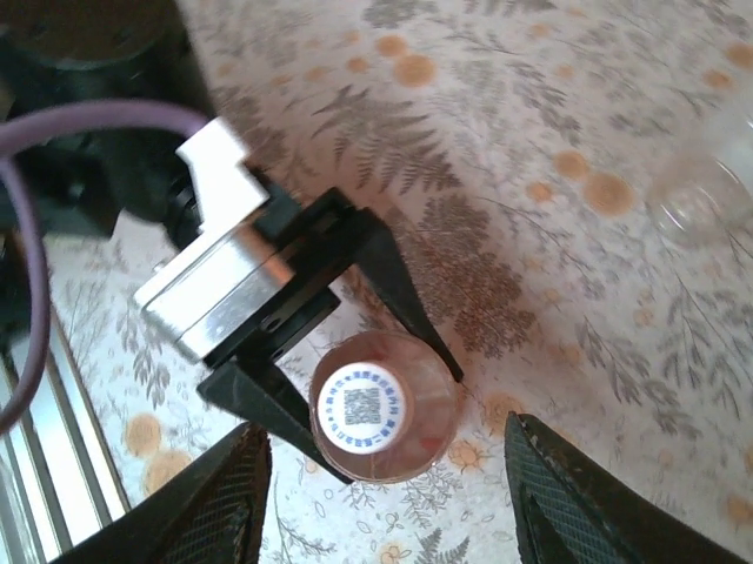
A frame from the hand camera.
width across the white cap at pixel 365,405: 29 millimetres
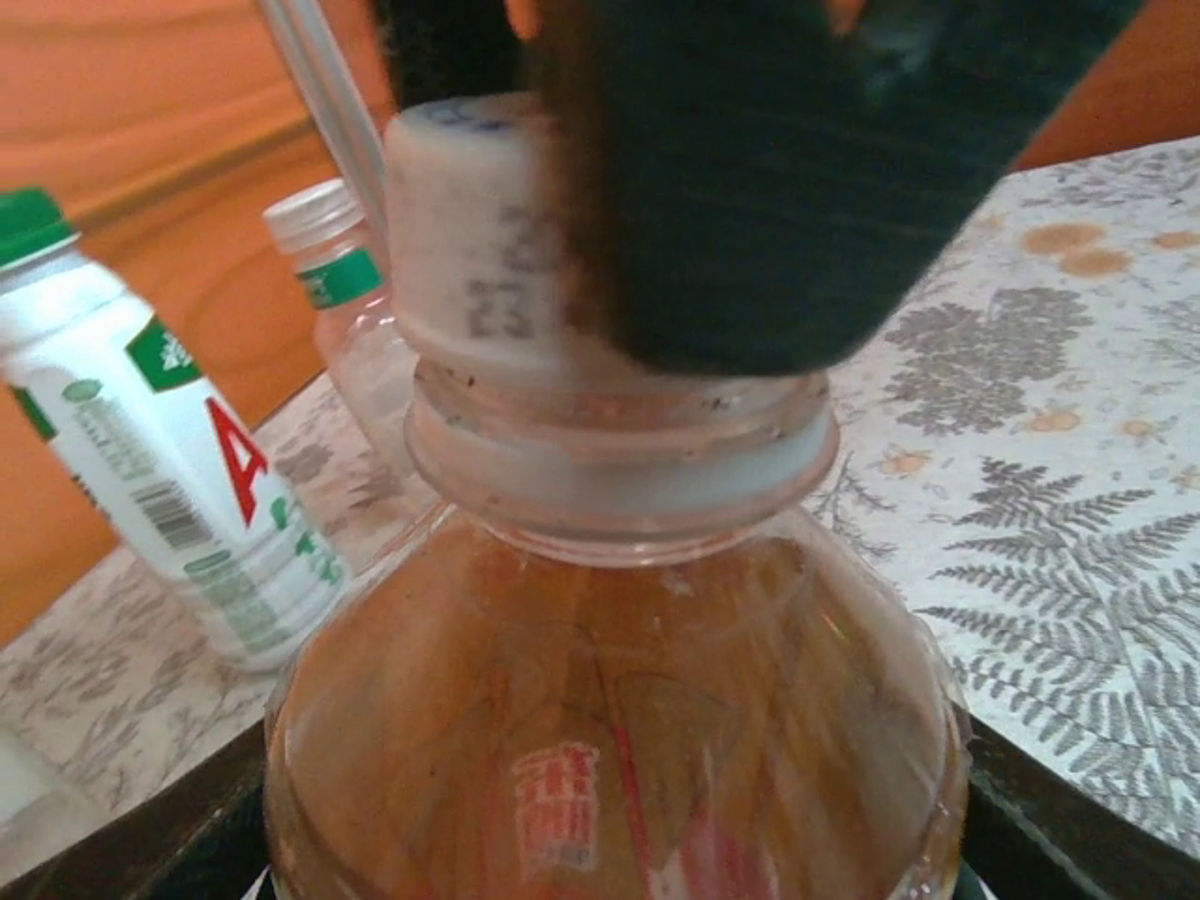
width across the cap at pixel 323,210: 22 millimetres
